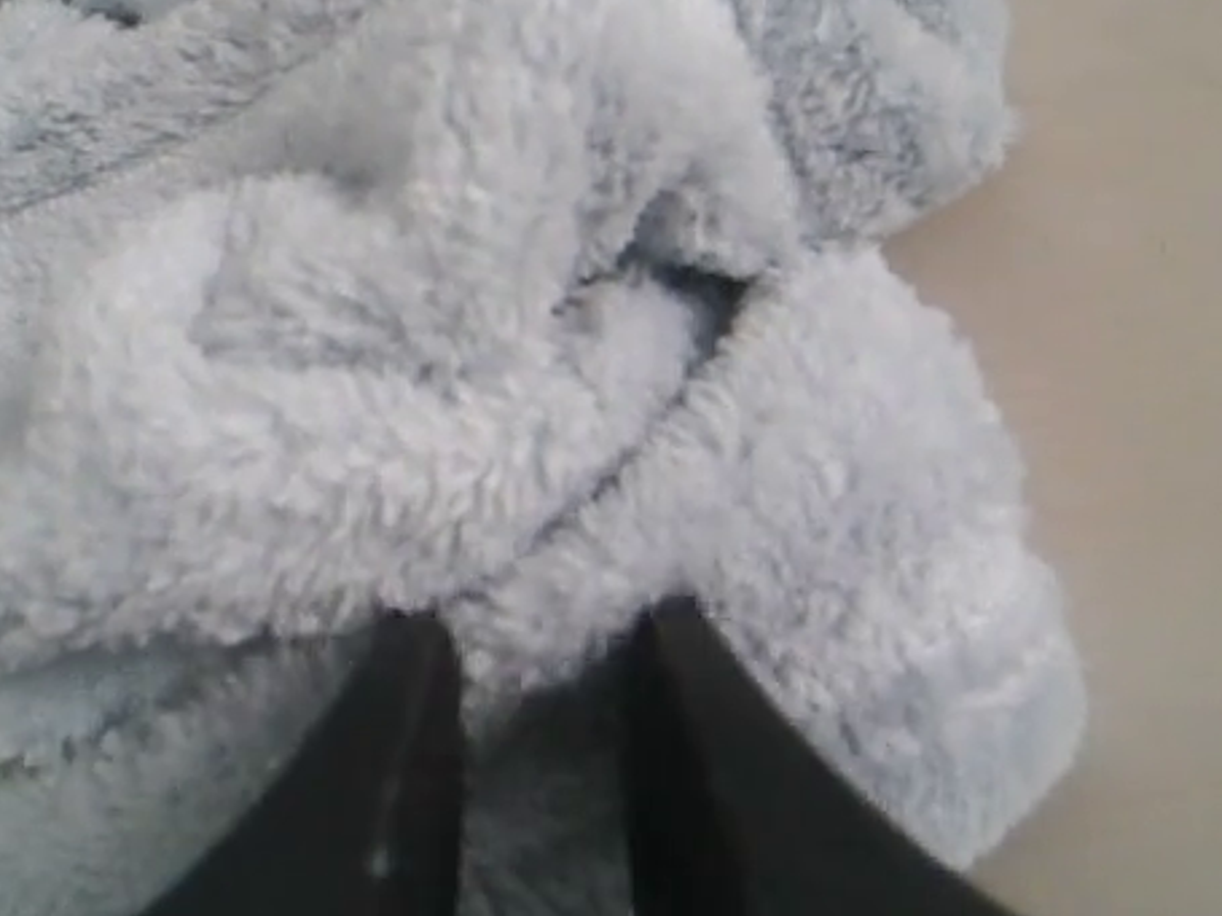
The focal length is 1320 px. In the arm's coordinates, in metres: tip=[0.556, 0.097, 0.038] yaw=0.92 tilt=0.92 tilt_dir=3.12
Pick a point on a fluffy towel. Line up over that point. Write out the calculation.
Fluffy towel: at (412, 296)
Going straight down, the gripper lands at: (532, 700)
Offset right in the picture ≈ 0.006 m, after correcting for the viewing angle (in raw pixels, the point is left of the landing spot)
Offset up in the picture ≈ 0.031 m
Picture right, in the arm's axes = (cos(yaw), sin(yaw)) = (cos(0.92), sin(0.92)) = (0.606, 0.796)
Picture up, in the arm's axes = (-sin(yaw), cos(yaw)) = (-0.796, 0.606)
Move = offset right × picture right + offset up × picture up = 0.006 × (0.606, 0.796) + 0.031 × (-0.796, 0.606) = (-0.021, 0.024) m
New position = tip + move = (0.556, 0.097) + (-0.021, 0.024) = (0.535, 0.121) m
Length of the move = √((-0.021)² + 0.024²) = 0.032 m
Lined up already (within 0.02 m)? 0.032 ≥ 0.02, so no
